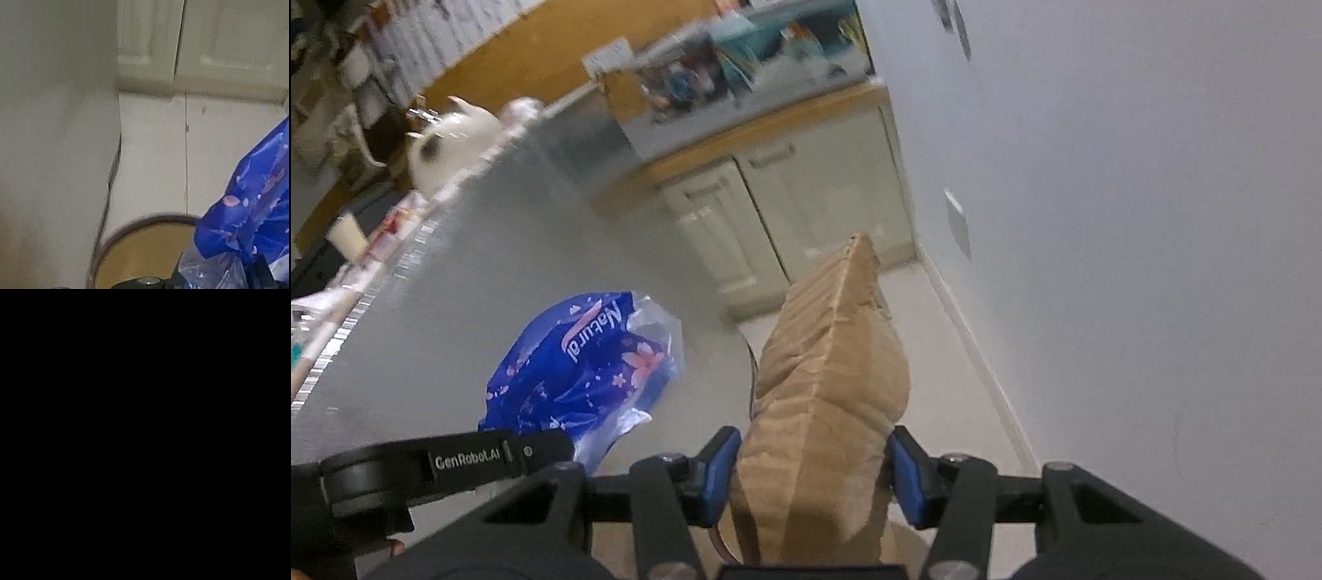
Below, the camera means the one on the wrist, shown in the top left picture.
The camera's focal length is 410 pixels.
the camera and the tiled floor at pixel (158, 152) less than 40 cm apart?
No
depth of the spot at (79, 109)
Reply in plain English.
Along the camera's viewing axis, the spot at (79, 109) is 67.0 cm out.
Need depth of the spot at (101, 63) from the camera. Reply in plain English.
The distance from the camera to the spot at (101, 63) is 83.2 cm.
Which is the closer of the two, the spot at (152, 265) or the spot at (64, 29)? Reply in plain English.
Between the spot at (152, 265) and the spot at (64, 29), the one that comes first in depth is the spot at (64, 29).
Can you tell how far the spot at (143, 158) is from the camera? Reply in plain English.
From where the picture was taken, the spot at (143, 158) is about 106.0 cm away.
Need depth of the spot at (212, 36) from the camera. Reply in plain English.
From the lens, the spot at (212, 36) is about 107.6 cm away.
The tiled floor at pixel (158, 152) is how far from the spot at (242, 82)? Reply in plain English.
The vector from the spot at (242, 82) to the tiled floor at pixel (158, 152) has a length of 34.0 cm.
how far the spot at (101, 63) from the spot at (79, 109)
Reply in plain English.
The Euclidean distance from the spot at (101, 63) to the spot at (79, 109) measures 19.5 cm.
